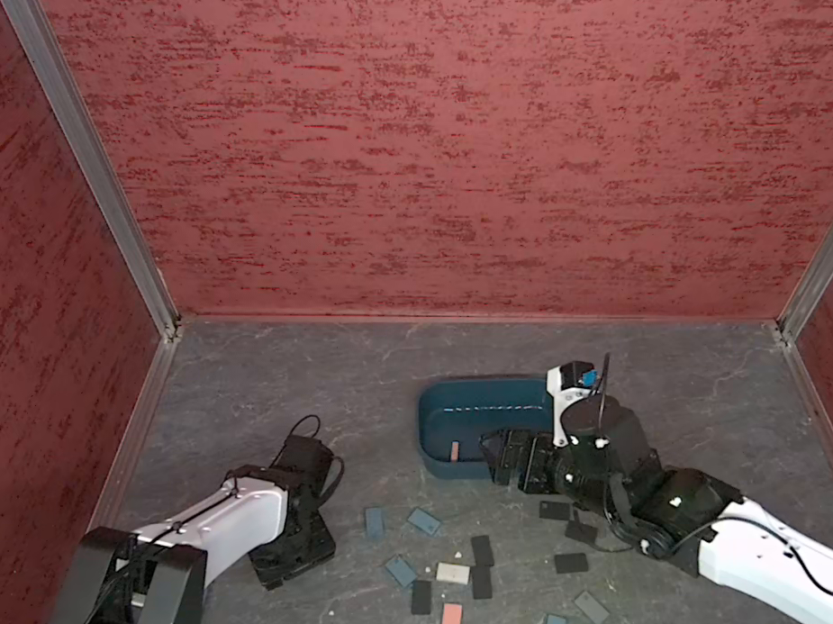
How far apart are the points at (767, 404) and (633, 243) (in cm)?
35.8
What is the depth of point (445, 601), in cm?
89.6
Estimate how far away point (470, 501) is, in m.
0.994
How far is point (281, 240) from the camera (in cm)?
112.3
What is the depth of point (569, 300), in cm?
122.0
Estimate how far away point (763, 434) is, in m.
1.082
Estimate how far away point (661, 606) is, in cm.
89.6
